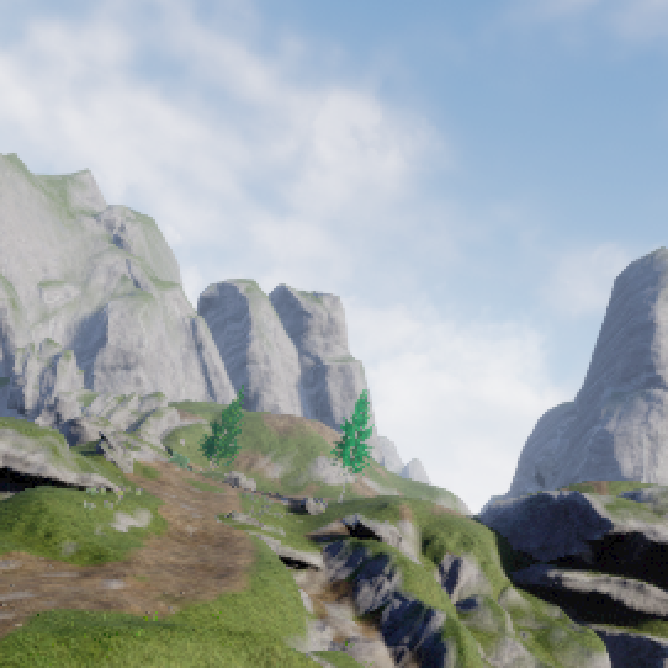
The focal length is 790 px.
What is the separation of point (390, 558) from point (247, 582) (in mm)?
16185

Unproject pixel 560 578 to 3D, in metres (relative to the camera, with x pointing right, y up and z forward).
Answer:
(17.42, -19.43, 60.65)

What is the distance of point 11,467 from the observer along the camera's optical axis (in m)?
48.4

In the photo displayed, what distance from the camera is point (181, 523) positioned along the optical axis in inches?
1877

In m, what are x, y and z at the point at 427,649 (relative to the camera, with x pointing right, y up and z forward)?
(4.94, -16.85, 39.78)

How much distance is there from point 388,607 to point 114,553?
17.3 meters

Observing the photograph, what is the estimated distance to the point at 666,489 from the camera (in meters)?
66.1

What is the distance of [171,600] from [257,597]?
16.7 feet

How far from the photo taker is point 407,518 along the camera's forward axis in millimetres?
64256

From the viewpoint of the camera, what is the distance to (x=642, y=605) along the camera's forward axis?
60873 mm

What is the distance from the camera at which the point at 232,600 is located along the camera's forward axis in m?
33.8

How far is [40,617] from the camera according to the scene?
25.3 m

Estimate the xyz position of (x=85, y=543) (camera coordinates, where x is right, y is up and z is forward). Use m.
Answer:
(-12.64, -10.77, 37.58)

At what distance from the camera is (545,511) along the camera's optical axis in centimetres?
6692

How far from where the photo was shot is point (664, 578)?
2449 inches

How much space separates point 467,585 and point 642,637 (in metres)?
13.0
